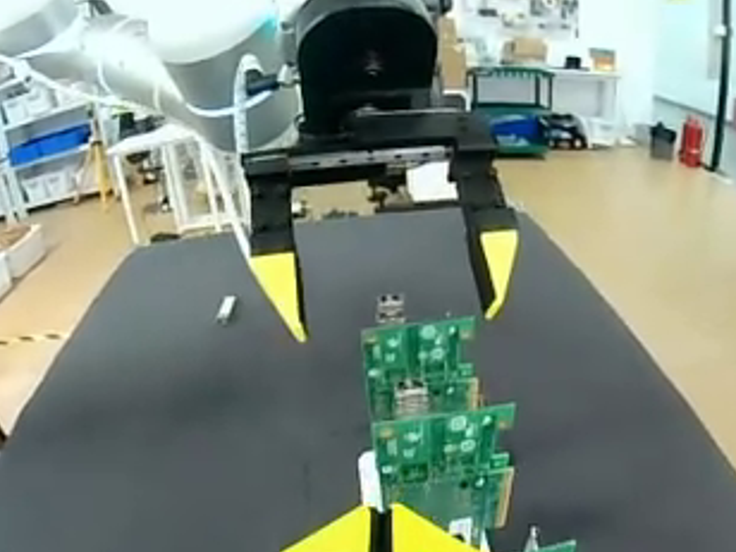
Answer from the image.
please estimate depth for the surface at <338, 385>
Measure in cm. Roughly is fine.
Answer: Roughly 47 centimeters.
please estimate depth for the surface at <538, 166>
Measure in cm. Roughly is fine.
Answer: Roughly 366 centimeters.
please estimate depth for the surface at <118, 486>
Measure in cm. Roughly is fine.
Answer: Roughly 37 centimeters.
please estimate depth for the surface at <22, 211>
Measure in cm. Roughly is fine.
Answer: Roughly 408 centimeters.
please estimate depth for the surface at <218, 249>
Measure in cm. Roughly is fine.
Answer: Roughly 78 centimeters.
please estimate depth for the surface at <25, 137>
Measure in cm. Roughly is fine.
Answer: Roughly 409 centimeters.
